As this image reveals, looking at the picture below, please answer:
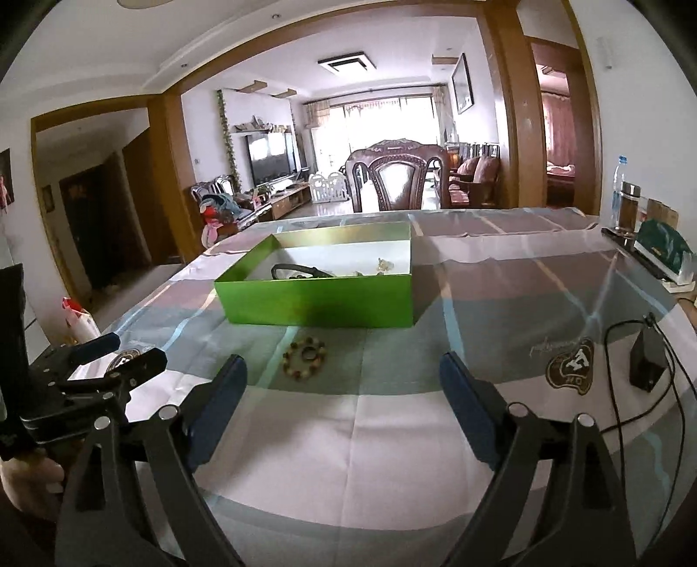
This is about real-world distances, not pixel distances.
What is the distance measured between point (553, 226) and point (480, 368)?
0.56m

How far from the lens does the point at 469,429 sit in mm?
82

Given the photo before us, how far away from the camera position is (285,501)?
155 mm

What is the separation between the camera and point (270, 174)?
179.26 inches

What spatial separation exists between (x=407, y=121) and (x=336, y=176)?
220.9 cm

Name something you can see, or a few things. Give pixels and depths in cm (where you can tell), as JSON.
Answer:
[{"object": "green box", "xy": [317, 298], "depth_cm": 32.7}, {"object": "bottle", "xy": [618, 192]}, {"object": "black watch", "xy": [296, 271]}, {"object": "dark green case", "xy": [664, 251]}, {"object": "cable", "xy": [610, 378]}]

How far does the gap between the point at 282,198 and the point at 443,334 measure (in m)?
4.24

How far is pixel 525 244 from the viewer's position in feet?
1.53

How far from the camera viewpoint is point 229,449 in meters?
0.20

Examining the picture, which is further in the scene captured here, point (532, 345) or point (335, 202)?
point (335, 202)

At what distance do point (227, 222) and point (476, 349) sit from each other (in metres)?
3.22

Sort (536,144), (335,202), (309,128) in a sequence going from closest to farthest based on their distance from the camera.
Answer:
(536,144) → (335,202) → (309,128)

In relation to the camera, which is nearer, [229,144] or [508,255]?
[508,255]

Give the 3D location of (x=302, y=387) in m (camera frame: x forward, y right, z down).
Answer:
(0.265, -0.045, 0.109)

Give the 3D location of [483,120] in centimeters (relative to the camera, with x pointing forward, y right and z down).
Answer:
(256.4, 172.2, -203.1)

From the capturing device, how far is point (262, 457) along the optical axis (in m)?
0.19

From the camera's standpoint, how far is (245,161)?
386.6cm

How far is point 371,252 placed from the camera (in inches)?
19.32
